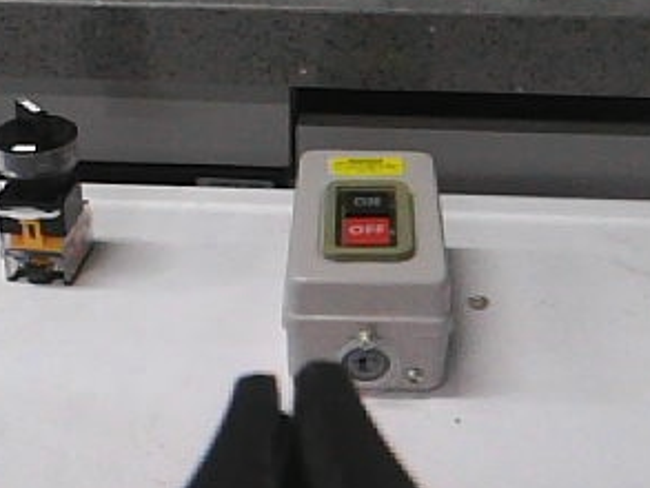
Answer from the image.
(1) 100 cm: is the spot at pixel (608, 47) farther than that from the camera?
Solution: no
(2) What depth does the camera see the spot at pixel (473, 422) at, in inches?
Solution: Around 15.5 in.
